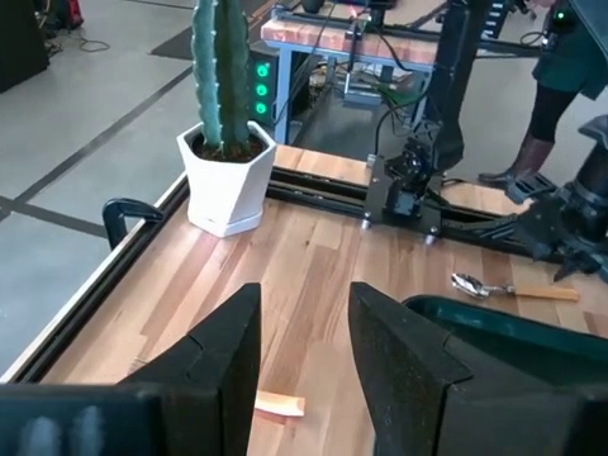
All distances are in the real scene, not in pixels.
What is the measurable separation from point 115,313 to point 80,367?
0.08m

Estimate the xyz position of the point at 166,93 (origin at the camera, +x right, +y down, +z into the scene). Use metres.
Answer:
(-1.046, -1.024, 3.041)

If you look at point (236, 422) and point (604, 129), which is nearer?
point (236, 422)

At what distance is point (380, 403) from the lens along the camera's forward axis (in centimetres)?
8.5

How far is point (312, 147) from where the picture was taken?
2.38 metres

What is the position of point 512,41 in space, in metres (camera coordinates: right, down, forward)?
(0.804, -0.725, 1.649)

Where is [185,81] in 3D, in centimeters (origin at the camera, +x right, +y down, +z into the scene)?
(-94.9, -116.8, 321.1)

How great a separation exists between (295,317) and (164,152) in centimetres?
212.7

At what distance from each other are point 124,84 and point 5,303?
7.018 feet

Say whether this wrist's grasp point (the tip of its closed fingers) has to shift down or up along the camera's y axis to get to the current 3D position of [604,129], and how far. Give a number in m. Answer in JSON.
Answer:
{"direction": "up", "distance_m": 0.119}

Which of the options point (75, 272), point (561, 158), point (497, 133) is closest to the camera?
point (75, 272)

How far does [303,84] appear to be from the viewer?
2286mm

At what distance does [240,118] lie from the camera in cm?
56.3

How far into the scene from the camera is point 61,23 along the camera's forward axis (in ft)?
12.25

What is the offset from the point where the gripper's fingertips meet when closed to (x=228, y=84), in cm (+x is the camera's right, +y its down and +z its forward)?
(-9.8, -20.3, 40.6)

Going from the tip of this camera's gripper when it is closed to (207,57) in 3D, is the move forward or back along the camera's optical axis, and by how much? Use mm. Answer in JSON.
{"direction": "forward", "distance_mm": 380}

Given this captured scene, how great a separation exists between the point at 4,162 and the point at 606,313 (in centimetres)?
270.0

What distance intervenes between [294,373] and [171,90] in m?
3.03

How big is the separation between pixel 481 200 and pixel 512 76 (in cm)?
326.6

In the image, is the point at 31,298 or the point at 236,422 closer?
the point at 236,422

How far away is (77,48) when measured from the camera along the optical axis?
3565mm

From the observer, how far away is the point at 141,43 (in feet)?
12.43

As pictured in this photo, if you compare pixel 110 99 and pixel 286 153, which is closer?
pixel 286 153

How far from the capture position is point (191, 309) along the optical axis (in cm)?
53.6

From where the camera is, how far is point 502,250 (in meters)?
0.69

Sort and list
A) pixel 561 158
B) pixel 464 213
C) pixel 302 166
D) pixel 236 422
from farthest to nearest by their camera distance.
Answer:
pixel 561 158
pixel 302 166
pixel 464 213
pixel 236 422

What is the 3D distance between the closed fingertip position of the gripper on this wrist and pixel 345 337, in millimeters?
442
